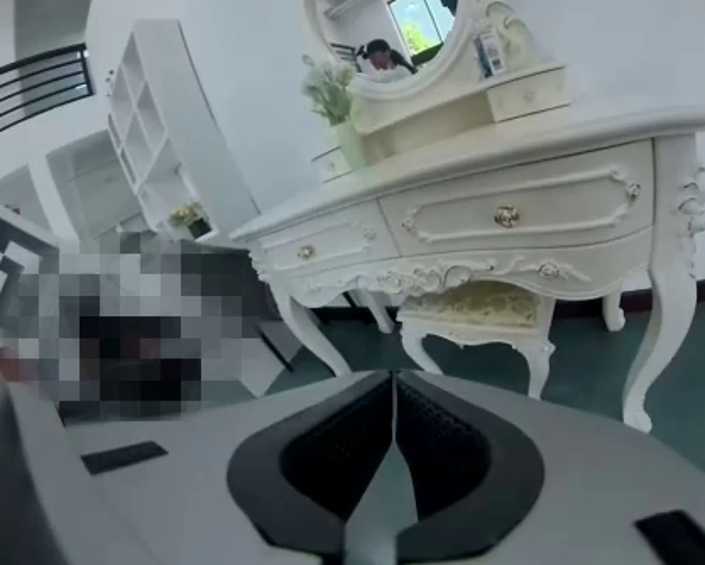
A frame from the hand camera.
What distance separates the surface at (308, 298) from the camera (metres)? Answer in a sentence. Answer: That's 0.680 m.
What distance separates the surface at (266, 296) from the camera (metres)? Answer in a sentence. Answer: That's 0.869 m.
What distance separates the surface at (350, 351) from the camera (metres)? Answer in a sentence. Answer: That's 1.274 m.
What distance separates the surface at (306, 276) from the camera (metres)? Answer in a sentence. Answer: That's 0.633 m.
